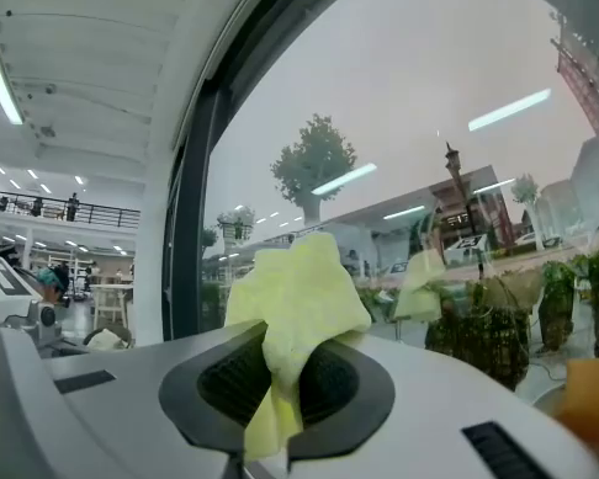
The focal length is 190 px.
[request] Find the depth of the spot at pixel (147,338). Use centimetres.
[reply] about 119.0 centimetres
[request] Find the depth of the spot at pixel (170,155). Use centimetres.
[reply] about 155.2 centimetres
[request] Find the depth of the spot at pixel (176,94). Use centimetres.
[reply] about 106.1 centimetres
